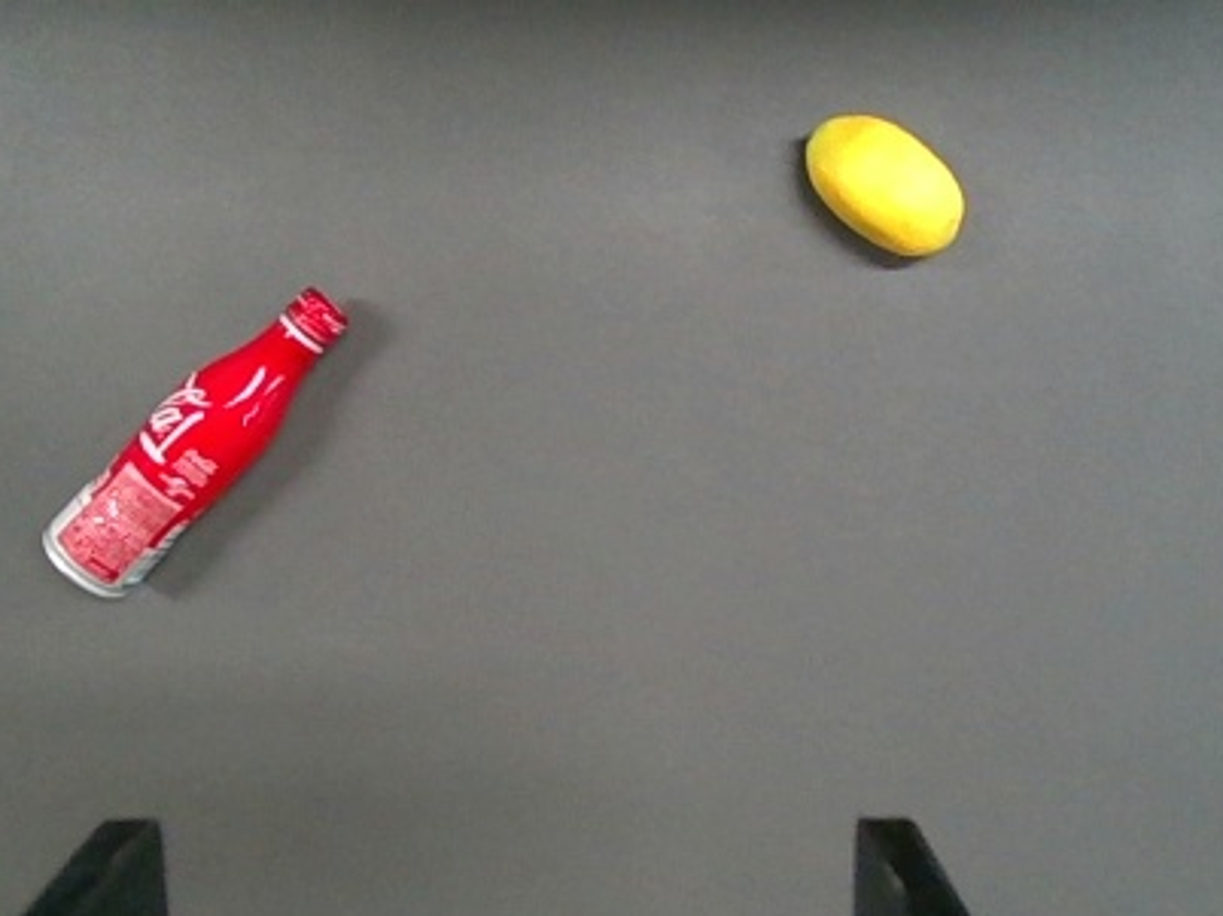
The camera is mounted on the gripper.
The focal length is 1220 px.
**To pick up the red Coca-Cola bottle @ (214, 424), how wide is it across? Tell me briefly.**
Width-wise, the red Coca-Cola bottle @ (214, 424) comes in at 4.6 cm.

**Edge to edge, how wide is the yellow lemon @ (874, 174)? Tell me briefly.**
The yellow lemon @ (874, 174) is approximately 4.6 cm in width.

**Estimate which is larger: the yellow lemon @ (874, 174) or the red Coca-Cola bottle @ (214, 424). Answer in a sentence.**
Comparing the yellow lemon @ (874, 174) with the red Coca-Cola bottle @ (214, 424) by longest dimension, the larger is the red Coca-Cola bottle.

